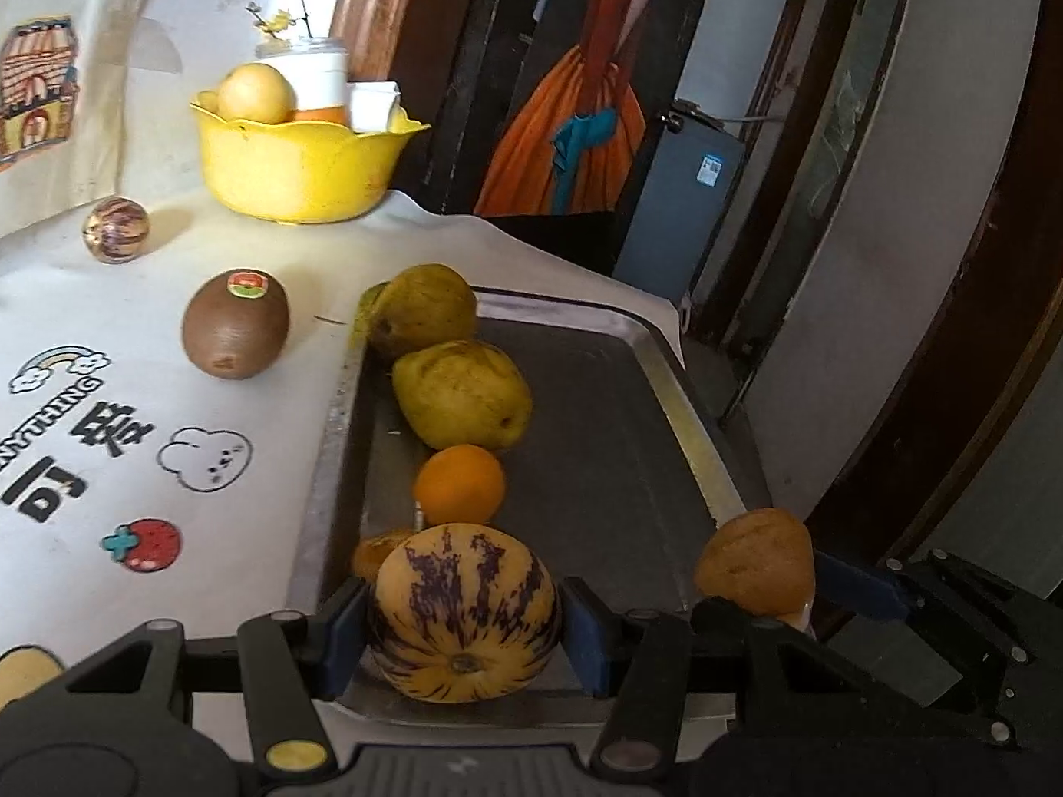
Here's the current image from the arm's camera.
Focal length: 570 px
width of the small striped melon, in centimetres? 4.5
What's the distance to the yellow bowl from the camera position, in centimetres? 38.9
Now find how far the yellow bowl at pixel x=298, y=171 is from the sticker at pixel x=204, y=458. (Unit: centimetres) 27.5
